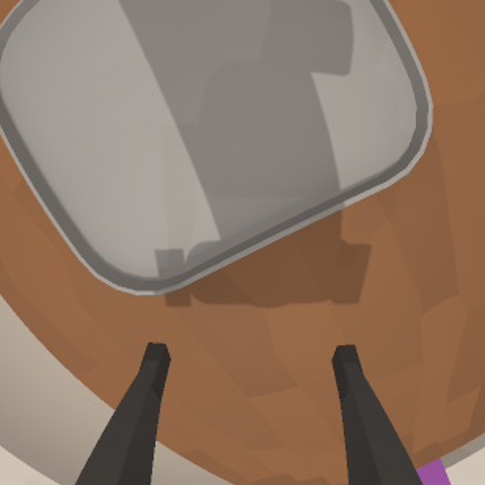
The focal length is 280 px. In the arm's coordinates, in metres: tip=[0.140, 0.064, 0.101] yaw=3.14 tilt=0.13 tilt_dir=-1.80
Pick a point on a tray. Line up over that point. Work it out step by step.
Tray: at (201, 110)
Going straight down, the gripper lands at: (249, 304)
Offset right in the image ≈ -0.021 m
Offset up in the image ≈ 0.099 m
Image right, in the arm's axes = (cos(yaw), sin(yaw)) = (cos(3.14), sin(3.14)) = (-1.000, 0.002)
Image up, in the arm's axes = (-sin(yaw), cos(yaw)) = (-0.002, -1.000)
Move = offset right · image right + offset up · image up = -0.021 · (-1.000, 0.002) + 0.099 · (-0.002, -1.000) = (0.021, -0.099) m
Goal = tip + move = (0.140, 0.064) + (0.021, -0.099) = (0.161, -0.035) m
Distance to move = √(0.021² + (-0.099)²) = 0.101 m
Already lined up (within 0.02 m)? 0.101 ≥ 0.02, so no
